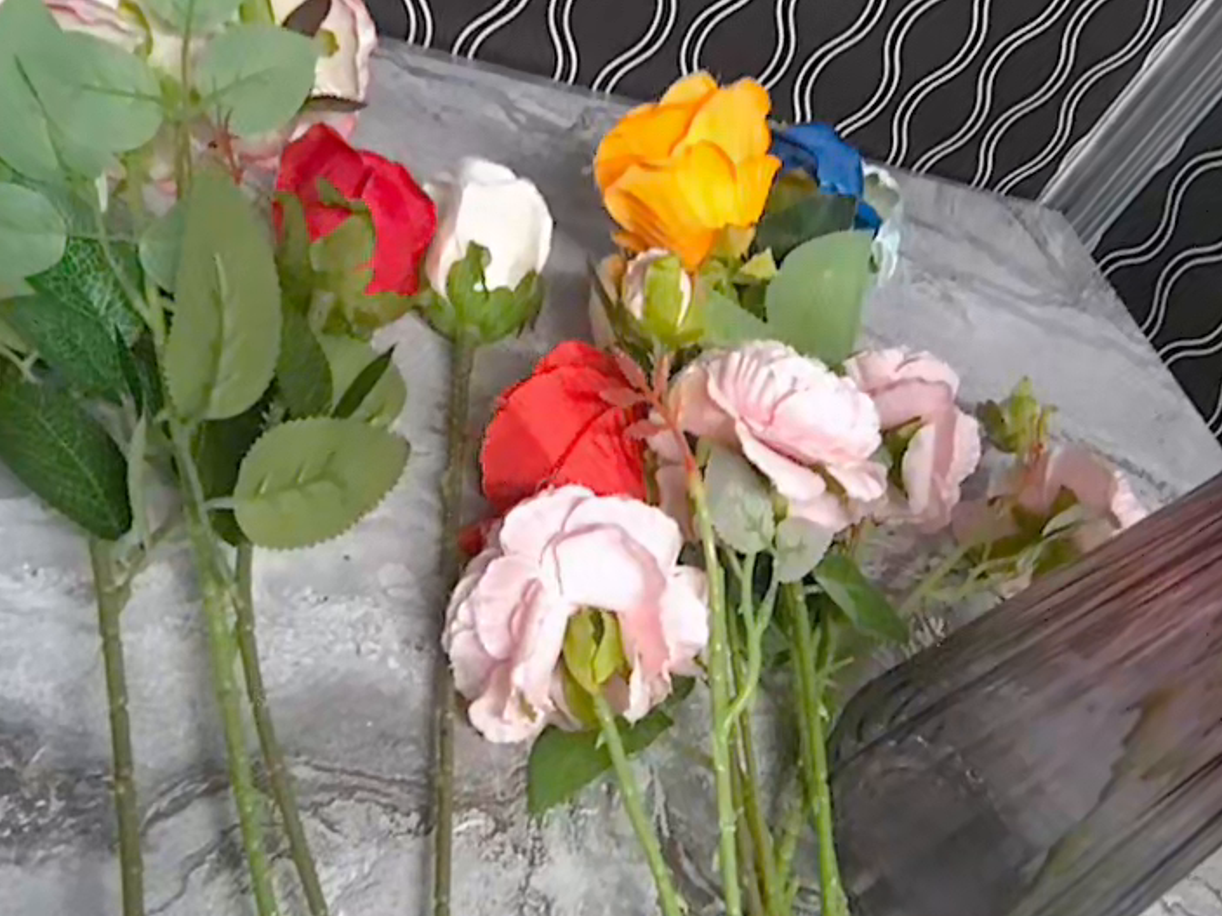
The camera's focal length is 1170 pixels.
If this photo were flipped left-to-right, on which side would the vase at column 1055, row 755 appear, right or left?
left
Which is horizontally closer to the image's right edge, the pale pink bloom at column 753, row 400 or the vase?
the vase
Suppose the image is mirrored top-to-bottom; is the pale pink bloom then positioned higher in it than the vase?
no
